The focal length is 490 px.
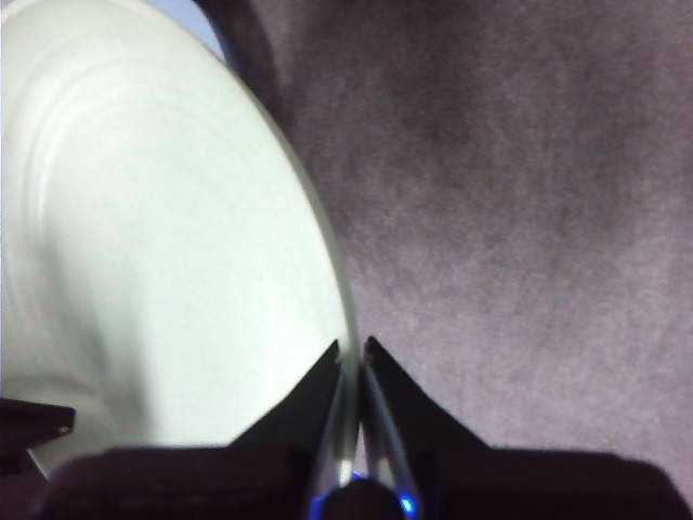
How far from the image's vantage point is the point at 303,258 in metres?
0.15

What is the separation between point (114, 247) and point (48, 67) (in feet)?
0.21

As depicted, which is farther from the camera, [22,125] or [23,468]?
[23,468]

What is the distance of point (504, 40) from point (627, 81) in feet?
0.18

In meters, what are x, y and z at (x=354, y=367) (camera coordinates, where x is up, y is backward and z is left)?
(-0.026, -0.114, 0.000)

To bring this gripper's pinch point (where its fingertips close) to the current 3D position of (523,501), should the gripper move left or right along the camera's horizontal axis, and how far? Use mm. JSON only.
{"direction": "right", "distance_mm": 19}

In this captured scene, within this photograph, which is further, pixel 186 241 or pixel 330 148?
pixel 330 148

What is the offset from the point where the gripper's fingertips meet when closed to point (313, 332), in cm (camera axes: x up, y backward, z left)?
(0.3, -1.4, 1.3)

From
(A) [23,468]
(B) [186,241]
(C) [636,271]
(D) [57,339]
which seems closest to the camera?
(B) [186,241]

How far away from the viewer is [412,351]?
0.841ft

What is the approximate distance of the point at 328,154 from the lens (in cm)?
27.6

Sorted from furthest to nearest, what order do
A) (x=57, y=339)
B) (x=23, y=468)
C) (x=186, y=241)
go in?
(x=23, y=468) > (x=57, y=339) > (x=186, y=241)

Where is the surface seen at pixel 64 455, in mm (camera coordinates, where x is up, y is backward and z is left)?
(-85, -210, 124)

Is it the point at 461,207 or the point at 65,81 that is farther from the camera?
the point at 461,207

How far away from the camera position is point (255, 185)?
148 millimetres

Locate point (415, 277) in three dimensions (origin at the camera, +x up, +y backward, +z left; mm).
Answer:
(-10, -250, -31)

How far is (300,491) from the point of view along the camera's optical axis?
0.215ft

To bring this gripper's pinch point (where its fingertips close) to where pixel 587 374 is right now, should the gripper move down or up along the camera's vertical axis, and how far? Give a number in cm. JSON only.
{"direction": "down", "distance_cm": 2.2}

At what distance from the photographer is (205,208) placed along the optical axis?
0.16 m

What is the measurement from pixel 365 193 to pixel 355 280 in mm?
49

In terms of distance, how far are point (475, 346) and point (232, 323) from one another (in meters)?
0.12

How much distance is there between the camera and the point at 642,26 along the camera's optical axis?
178 millimetres

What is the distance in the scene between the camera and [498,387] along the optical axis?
0.23 metres

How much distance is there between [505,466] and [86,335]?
194mm

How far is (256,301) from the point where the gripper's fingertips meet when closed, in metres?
0.04

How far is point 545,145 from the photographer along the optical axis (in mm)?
204

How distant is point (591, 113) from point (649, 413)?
0.12m
